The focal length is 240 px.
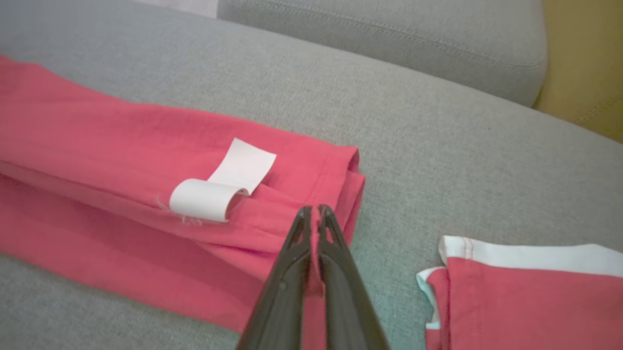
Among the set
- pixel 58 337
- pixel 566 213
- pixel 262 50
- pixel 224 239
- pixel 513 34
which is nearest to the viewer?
pixel 224 239

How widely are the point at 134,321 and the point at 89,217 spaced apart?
69 millimetres

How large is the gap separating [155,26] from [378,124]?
26.9cm

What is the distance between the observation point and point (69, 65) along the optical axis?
21.7 centimetres

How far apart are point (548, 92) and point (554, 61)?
0.051 metres

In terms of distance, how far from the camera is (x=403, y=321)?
13.6 centimetres

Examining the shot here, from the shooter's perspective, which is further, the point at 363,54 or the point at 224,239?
the point at 363,54

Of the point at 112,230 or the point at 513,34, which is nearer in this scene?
the point at 112,230

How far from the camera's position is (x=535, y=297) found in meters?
0.123

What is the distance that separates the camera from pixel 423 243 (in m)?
0.155

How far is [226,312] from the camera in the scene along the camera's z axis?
12.8 cm

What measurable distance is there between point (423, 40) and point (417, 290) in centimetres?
34.7

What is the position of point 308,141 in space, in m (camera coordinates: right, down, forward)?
(-0.002, -0.035, 0.161)

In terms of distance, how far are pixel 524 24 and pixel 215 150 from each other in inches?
19.05

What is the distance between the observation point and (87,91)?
0.185 meters

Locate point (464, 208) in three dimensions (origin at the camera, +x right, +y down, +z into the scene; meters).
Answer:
(0.108, 0.010, 0.169)

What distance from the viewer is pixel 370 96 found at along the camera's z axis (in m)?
0.218

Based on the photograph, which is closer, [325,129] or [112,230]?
[112,230]

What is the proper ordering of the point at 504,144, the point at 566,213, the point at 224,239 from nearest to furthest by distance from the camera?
the point at 224,239, the point at 566,213, the point at 504,144

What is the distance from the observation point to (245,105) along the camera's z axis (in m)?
0.199

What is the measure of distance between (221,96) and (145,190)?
123 mm

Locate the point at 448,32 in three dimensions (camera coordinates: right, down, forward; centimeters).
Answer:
(19.2, -22.7, 32.8)

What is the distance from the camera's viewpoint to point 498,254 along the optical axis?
140 mm
